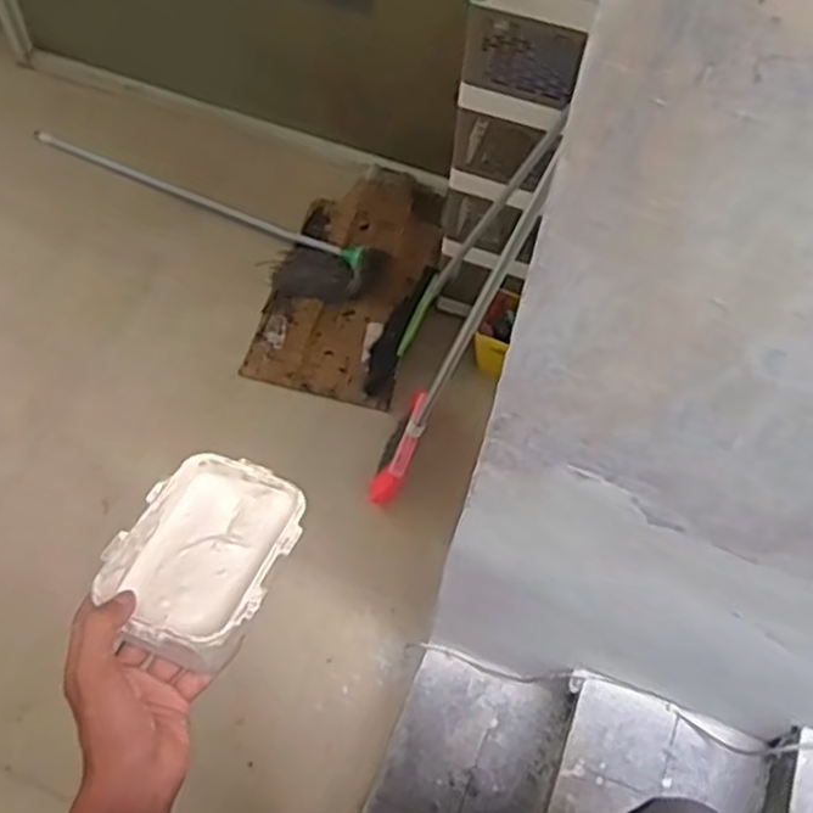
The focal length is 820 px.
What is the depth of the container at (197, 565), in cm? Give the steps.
Edge pixels: (247, 461), (143, 649)
Actual size: about 14.6 cm
Size in pixels = sqrt((247 - 143)^2 + (649 - 461)^2) = 215 px
Distance from the camera = focal length * actual size / size in pixels = 820 * 14.6 / 215 = 55.7 cm
